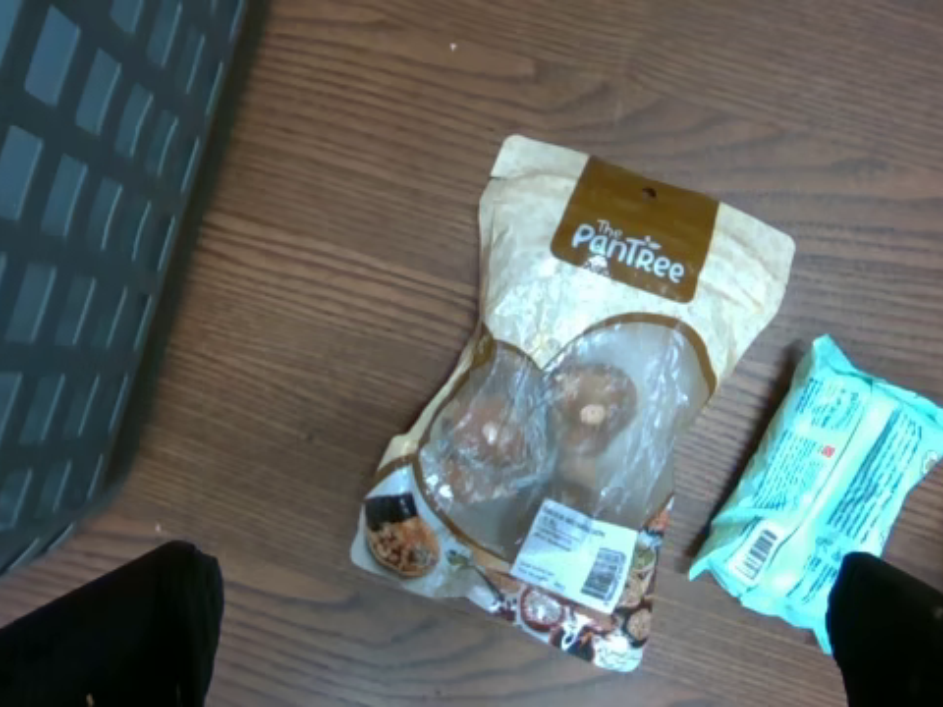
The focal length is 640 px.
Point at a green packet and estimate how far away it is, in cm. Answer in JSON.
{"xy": [859, 438], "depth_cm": 28.7}
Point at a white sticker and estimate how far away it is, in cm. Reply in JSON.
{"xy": [576, 548], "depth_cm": 28.0}
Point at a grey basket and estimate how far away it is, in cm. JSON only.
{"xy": [55, 95], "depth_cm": 19.0}
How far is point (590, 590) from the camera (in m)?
0.28
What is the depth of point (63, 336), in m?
0.22
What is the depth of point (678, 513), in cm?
31.5
